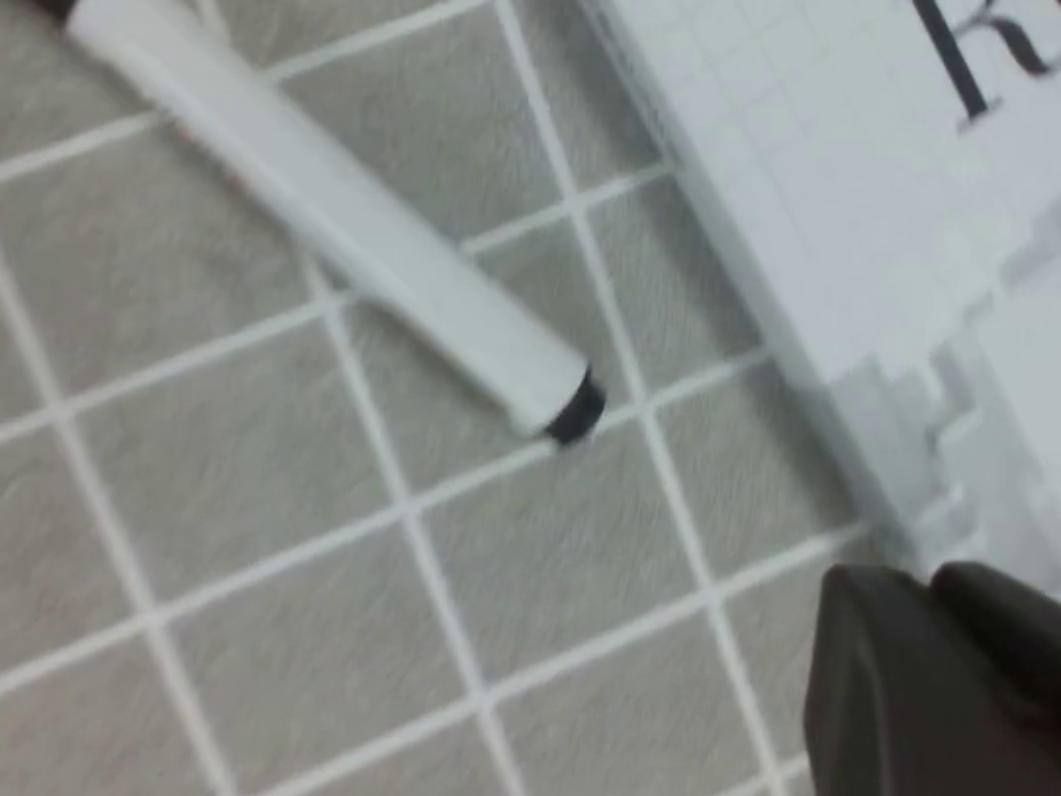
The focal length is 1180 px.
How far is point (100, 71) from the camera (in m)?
0.196
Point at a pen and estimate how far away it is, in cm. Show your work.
Pixel: (337, 216)
Opposite edges: (254, 194), (316, 124)
Size in pixels = sqrt((316 - 254)^2 + (194 - 124)^2) = 94 px
Physical size ≈ 1.5 cm
Distance = focal length * physical size / size in pixels = 1180 * 1.5 / 94 = 18.8 cm
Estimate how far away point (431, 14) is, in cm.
20.5
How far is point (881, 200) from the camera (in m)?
0.208
